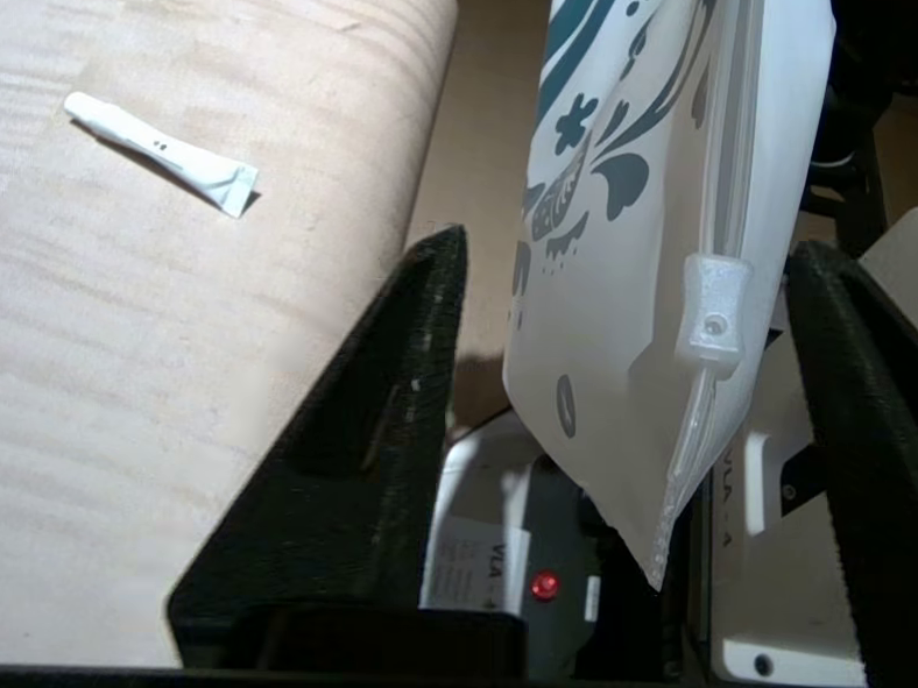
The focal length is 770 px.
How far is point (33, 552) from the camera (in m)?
0.209
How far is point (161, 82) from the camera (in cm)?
30.1
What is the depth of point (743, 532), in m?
0.439
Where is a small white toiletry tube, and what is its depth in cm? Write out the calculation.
Location: (159, 153)
Edges: (66, 113), (251, 196)
Size in the image = √((251 - 66)² + (196 - 113)²) = 203 px
Physical size ≈ 7.4 cm
Distance = focal length × physical size / size in the image = 770 × 7.4 / 203 = 28.1 cm
